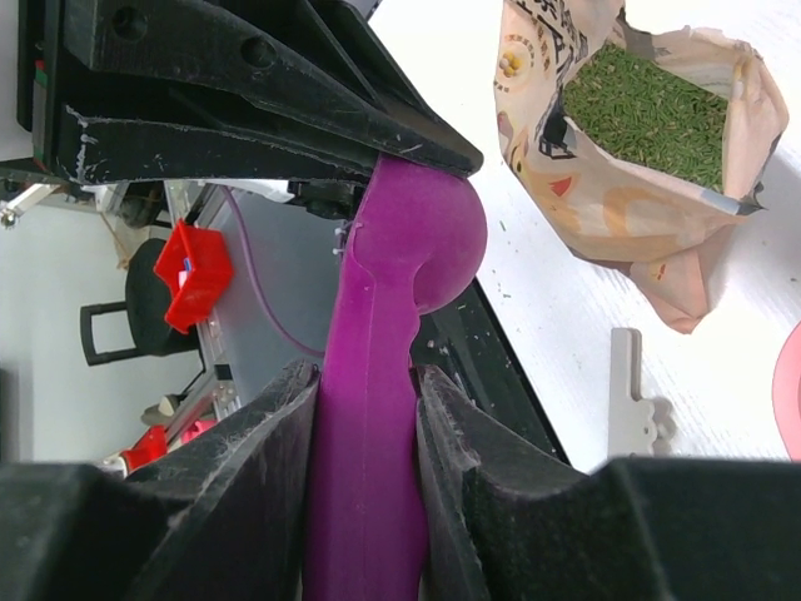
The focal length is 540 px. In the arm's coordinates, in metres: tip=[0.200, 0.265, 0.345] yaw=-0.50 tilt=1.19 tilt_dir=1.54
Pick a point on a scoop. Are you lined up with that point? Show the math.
Scoop: pixel (417, 232)
Going straight down, the gripper lands at: (738, 359)
Error right in the image ≈ 0.001 m
Error up in the image ≈ 0.039 m
Image right, in the arm's axes = (cos(yaw), sin(yaw)) = (cos(-0.50), sin(-0.50)) = (0.878, -0.479)
Image up, in the arm's axes = (-sin(yaw), cos(yaw)) = (0.479, 0.878)
Move = error right · image right + error up · image up = 0.001 · (0.878, -0.479) + 0.039 · (0.479, 0.878) = (0.020, 0.034) m
Target = tip + move = (0.200, 0.265) + (0.020, 0.034) = (0.220, 0.299) m
Length of the move = √(0.020² + 0.034²) = 0.039 m
Lined up (within 0.02 m)? 0.039 ≥ 0.02, so no
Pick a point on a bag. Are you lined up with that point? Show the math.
Bag: pixel (635, 218)
Going straight down, the gripper lands at: (738, 359)
Error right in the image ≈ -0.016 m
Error up in the image ≈ 0.082 m
Image right, in the arm's axes = (cos(yaw), sin(yaw)) = (cos(-0.50), sin(-0.50)) = (0.878, -0.479)
Image up, in the arm's axes = (-sin(yaw), cos(yaw)) = (0.479, 0.878)
Move = error right · image right + error up · image up = -0.016 · (0.878, -0.479) + 0.082 · (0.479, 0.878) = (0.025, 0.080) m
Target = tip + move = (0.200, 0.265) + (0.025, 0.080) = (0.225, 0.345) m
Length of the move = √(0.025² + 0.080²) = 0.084 m
Lined up (within 0.02 m)? 0.084 ≥ 0.02, so no
